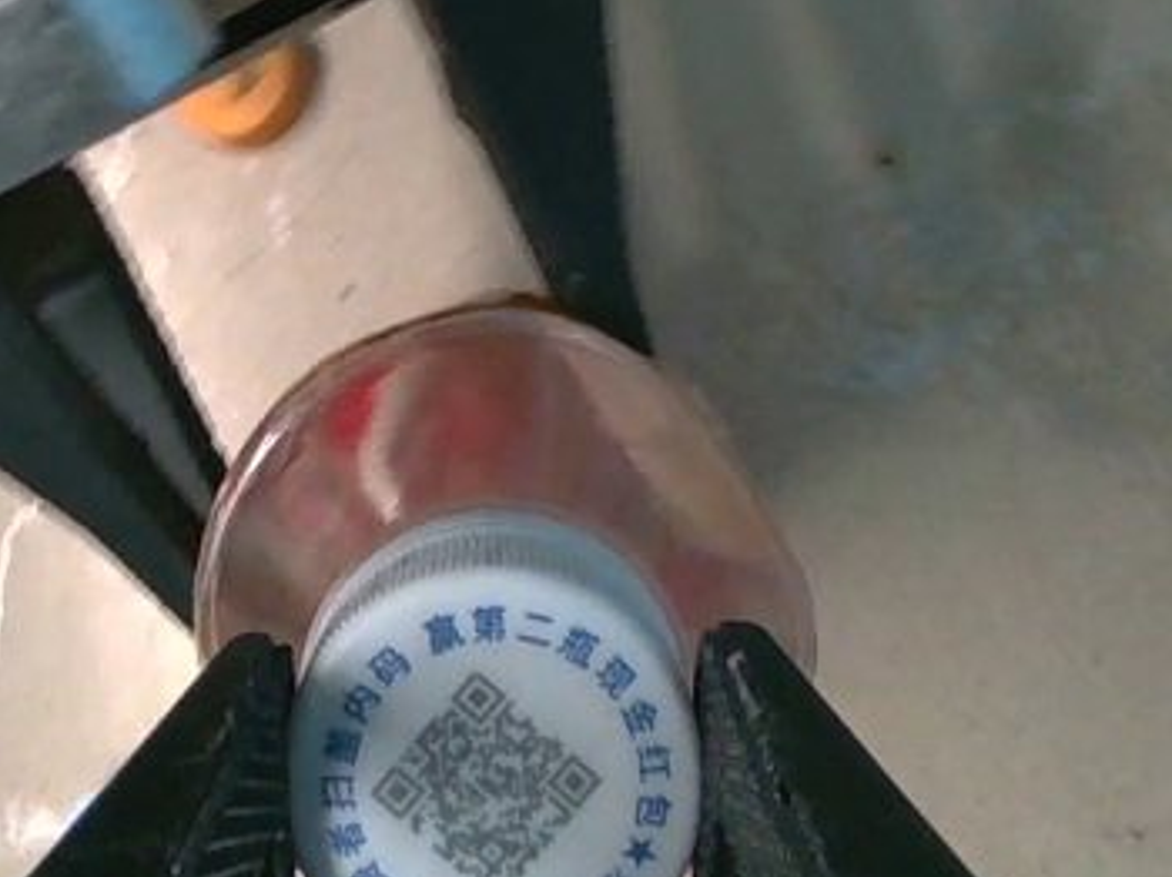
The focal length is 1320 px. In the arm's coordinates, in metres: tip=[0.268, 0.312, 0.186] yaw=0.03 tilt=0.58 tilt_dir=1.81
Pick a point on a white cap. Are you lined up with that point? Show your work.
White cap: pixel (490, 794)
Spot straight below the gripper: (499, 697)
Error right in the image ≈ 0.000 m
Error up in the image ≈ -0.005 m
Image right, in the arm's axes = (cos(yaw), sin(yaw)) = (cos(0.03), sin(0.03)) = (1.000, 0.030)
Image up, in the arm's axes = (-sin(yaw), cos(yaw)) = (-0.030, 1.000)
Move = error right · image right + error up · image up = 0.000 · (1.000, 0.030) + (-0.005) · (-0.030, 1.000) = (0.000, -0.005) m
Goal = tip + move = (0.268, 0.312) + (0.000, -0.005) = (0.268, 0.307) m
Distance to move = √(0.000² + (-0.005)²) = 0.005 m
Lined up (within 0.02 m)? 0.005 < 0.02, so yes
